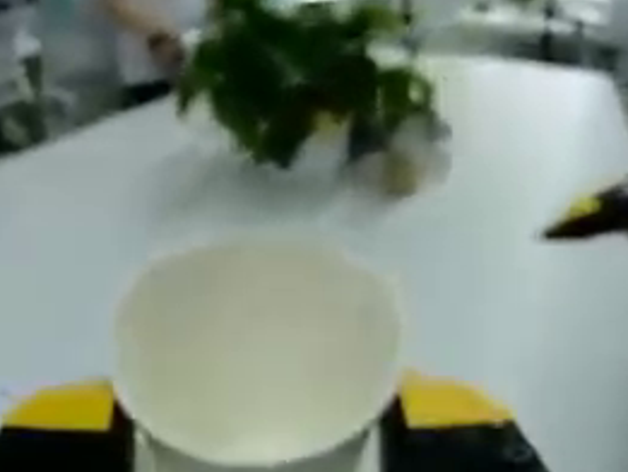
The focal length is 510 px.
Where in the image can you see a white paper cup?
(258, 386)

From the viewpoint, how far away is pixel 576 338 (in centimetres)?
47.8

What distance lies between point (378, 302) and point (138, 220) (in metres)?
0.655

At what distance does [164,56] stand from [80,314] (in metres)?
1.021

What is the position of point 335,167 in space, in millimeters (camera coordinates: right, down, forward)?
(35, -106, 796)

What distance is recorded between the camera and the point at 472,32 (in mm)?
3017

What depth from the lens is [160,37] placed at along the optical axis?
126.6 centimetres

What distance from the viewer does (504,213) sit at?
714mm

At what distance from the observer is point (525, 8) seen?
11.706 ft

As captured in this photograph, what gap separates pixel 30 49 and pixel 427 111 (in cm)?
255.4

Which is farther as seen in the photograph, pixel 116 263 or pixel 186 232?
pixel 186 232

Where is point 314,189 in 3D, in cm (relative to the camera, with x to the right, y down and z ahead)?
(0.0, -7.3, 79.9)

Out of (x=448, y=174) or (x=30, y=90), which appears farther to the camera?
(x=30, y=90)

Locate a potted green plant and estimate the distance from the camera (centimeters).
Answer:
(316, 73), 64.2 centimeters

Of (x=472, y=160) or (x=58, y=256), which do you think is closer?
(x=58, y=256)

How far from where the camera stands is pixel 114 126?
3.626ft

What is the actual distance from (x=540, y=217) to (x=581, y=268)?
0.135 metres

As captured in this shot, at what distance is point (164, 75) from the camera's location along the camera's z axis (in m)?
1.426

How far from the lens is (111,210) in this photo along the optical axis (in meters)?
0.732
